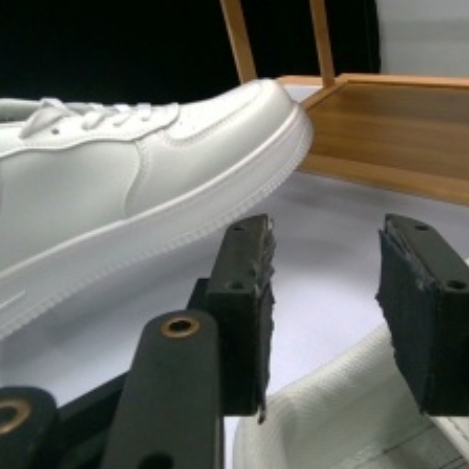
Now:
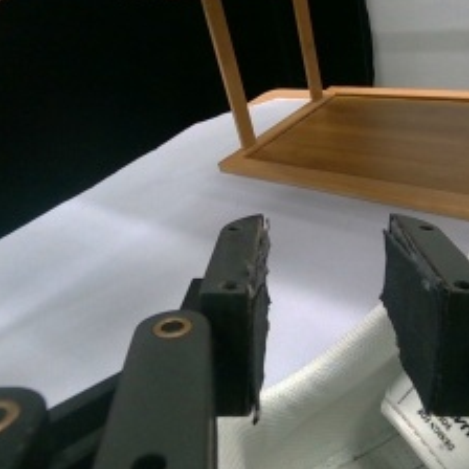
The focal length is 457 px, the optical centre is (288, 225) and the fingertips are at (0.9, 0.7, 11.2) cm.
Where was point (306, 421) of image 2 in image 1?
[338, 414]
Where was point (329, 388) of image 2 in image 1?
[365, 379]
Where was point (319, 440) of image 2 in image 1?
[349, 433]
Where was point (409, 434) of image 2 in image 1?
[447, 426]
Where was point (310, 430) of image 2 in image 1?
[342, 422]
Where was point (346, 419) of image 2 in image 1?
[376, 412]
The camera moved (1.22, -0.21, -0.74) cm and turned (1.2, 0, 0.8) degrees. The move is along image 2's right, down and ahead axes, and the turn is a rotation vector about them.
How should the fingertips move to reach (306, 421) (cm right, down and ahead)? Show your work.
Same point in image 1: (338, 414)
Lens distortion: small
Corrected for the turn = (338, 414) rotated by (-1.2, 0, -0.8) degrees = (341, 425)
Shift in x = 341 - 306 = 35 px
Pixels from centre = 341 - 288 = 53 px
Depth = (focal length * move right - pixels from centre * move ahead) / shift = (457 * 1.22 - 53 * (-0.74)) / 35 = (557.54 - (-39.22)) / 35 = 596.76 / 35 = 17.1 cm
Right of the camera = (x - centre x) * depth / focal length = (306 - 288) * 17.1 / 457 = 0.7 cm
Down from the camera = (y - centre y) * depth / focal length = (421 - 225) * 17.1 / 457 = 7.3 cm
Offset = (right, down, depth) - fingertips = (0.7, 7.3, 17.1) - (0.9, 0.7, 11.2) = (-0.2, 6.6, 5.9) cm
Would closing now pinch that exact spot? no
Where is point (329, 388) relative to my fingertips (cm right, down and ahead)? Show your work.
Same point in image 1: (365, 379)
Lens distortion: small
Corrected for the turn = (365, 379) rotated by (-1.2, 0, -0.8) degrees = (368, 389)
Shift in x = 368 - 329 = 39 px
Pixels from centre = 368 - 288 = 80 px
Depth = (focal length * move right - pixels from centre * move ahead) / shift = (457 * 1.22 - 80 * (-0.74)) / 39 = (557.54 - (-59.2)) / 39 = 616.74 / 39 = 15.8 cm
Right of the camera = (x - centre x) * depth / focal length = (329 - 288) * 15.8 / 457 = 1.4 cm
Down from the camera = (y - centre y) * depth / focal length = (388 - 225) * 15.8 / 457 = 5.6 cm
Offset = (right, down, depth) - fingertips = (1.4, 5.6, 15.8) - (0.9, 0.7, 11.2) = (0.5, 4.9, 4.6) cm
Would closing now pinch that exact spot? no
